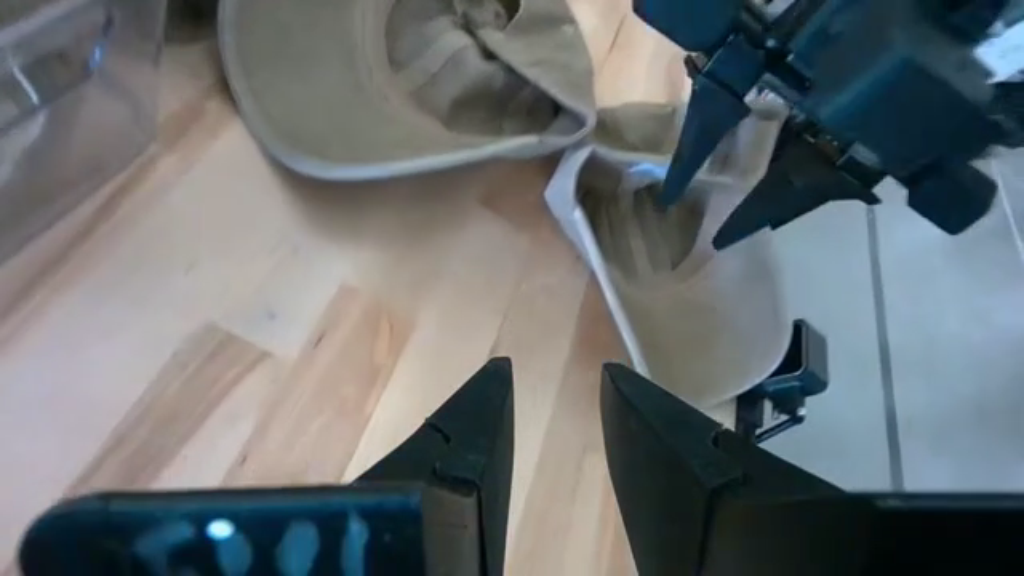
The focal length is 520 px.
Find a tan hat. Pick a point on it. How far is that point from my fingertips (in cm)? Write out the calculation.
Where the fingertips would meet: pixel (564, 383), depth ≈ 11.0 cm
Tan hat: pixel (389, 88), depth ≈ 35.3 cm
Forward = object depth - fingertip depth = 35.3 - 11.0 = 24.3 cm
Right of the fingertips ≈ -9.7 cm
Down from the fingertips ≈ -15.8 cm
Distance = √(forward² + right² + down²) = √(24.3² + (-9.7)² + (-15.8)²) = 30.6 cm
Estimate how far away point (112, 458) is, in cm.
20.4
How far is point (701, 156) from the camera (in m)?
0.264
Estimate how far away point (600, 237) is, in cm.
37.7
